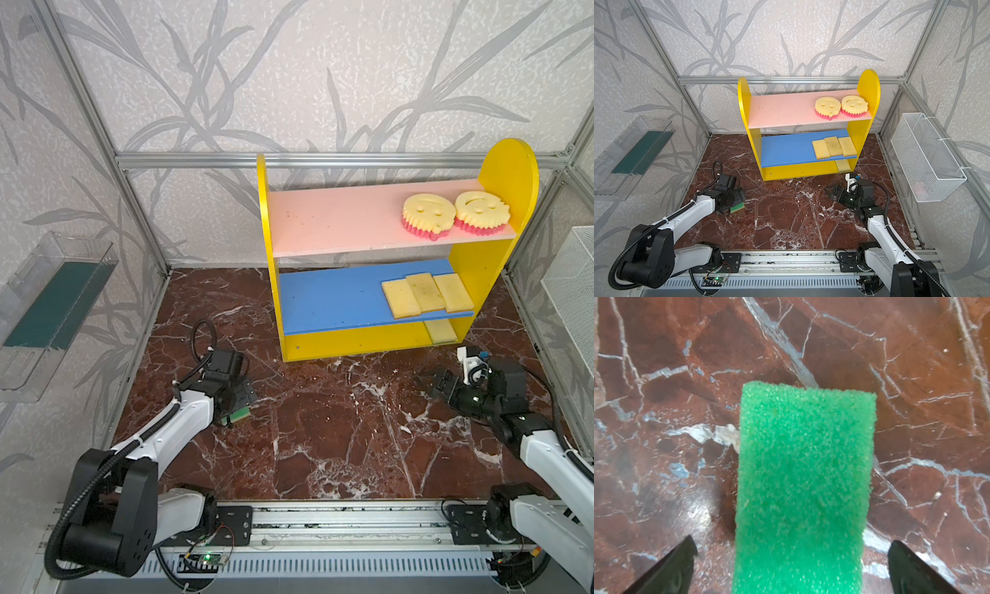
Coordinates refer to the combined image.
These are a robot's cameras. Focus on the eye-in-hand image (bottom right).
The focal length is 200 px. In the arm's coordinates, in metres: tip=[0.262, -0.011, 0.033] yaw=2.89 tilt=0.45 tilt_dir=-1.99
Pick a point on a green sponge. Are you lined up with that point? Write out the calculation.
Green sponge: pixel (802, 477)
Where the gripper would land: (787, 546)
Error right in the picture ≈ 0.007 m
Error up in the picture ≈ 0.032 m
Picture right, in the arm's axes = (cos(yaw), sin(yaw)) = (cos(2.89), sin(2.89)) = (-0.969, 0.249)
Picture up, in the arm's axes = (-sin(yaw), cos(yaw)) = (-0.249, -0.969)
Move = error right * picture right + error up * picture up = 0.007 * (-0.969, 0.249) + 0.032 * (-0.249, -0.969) = (-0.015, -0.029) m
New position = tip + move = (0.262, -0.011) + (-0.015, -0.029) = (0.247, -0.040) m
Distance to move = sqrt((-0.015)^2 + (-0.029)^2) = 0.033 m
Lined up (within 0.02 m)? 0.033 >= 0.02, so no
